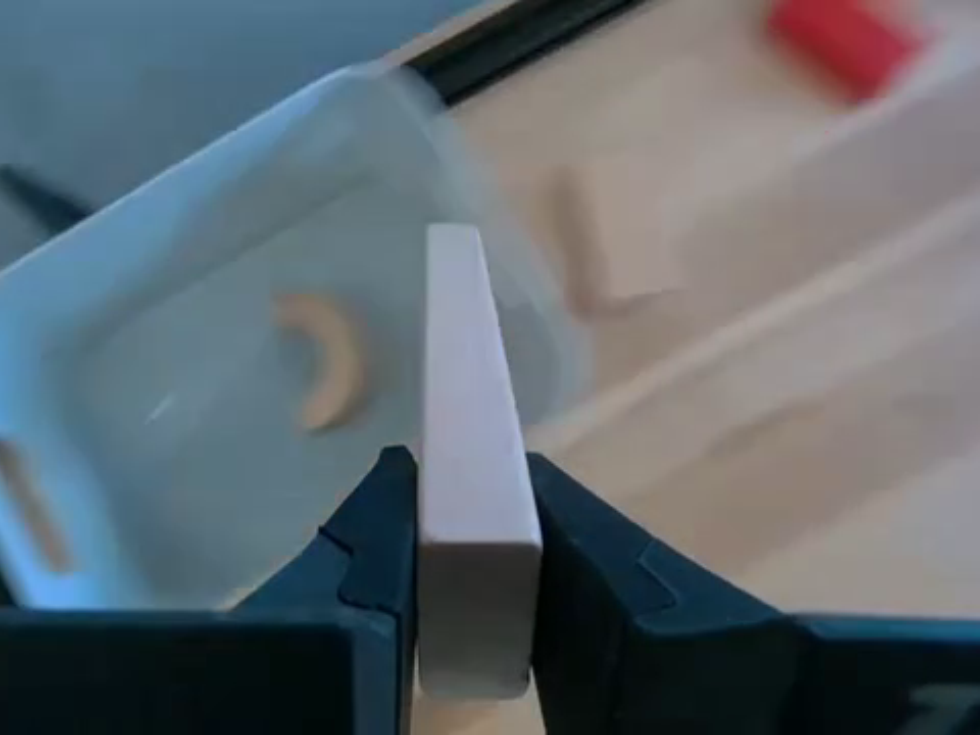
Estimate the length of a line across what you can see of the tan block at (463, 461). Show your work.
Real span ≈ 1.4 cm
Edge pixels: (419, 461), (525, 463)
Span in the image = sqrt((525 - 419)^2 + (463 - 461)^2) = 106 px
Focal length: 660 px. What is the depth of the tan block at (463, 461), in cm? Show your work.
Depth = focal length * real span / span in the image = 660 * 1.4 / 106 = 8.7 cm
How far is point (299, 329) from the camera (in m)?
0.271
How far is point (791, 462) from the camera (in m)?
0.280
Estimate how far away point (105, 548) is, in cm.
26.7
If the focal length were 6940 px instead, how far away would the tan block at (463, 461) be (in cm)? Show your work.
Depth = focal length * real span / span in the image = 6940 * 1.4 / 106 = 91.7 cm
